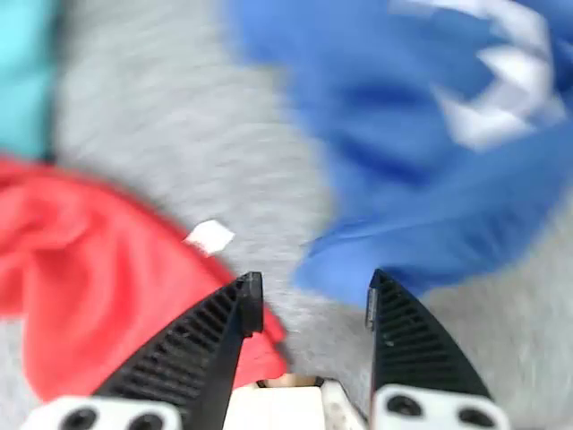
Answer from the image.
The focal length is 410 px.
Ranking the teal shirt at (x=22, y=73) and the red shirt at (x=81, y=270) by distance from the camera, which comes out farther? Use a full sentence.
Answer: Depth comparison of the teal shirt at (x=22, y=73) and the red shirt at (x=81, y=270): the farther is the red shirt.
Planning a pinch grasp: is the small white tag at (x=208, y=236) narrower than the 0.008 metres finger gap?
Answer: No
